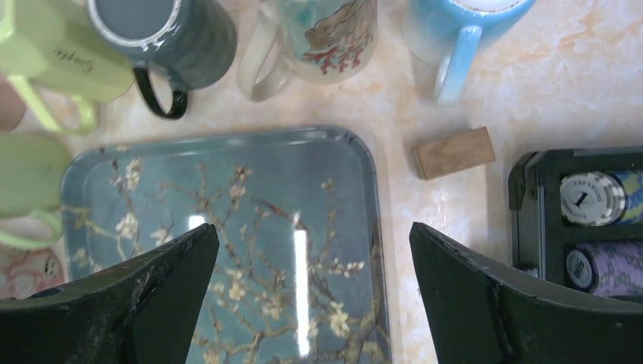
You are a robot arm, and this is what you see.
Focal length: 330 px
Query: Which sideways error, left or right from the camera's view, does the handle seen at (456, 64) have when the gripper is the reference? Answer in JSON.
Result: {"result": "right"}
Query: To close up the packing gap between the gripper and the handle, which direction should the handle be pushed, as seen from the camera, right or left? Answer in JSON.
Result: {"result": "left"}
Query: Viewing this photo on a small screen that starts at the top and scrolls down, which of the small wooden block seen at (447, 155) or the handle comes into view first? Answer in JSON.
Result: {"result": "the handle"}
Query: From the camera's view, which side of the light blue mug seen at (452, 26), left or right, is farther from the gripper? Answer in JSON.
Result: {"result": "right"}
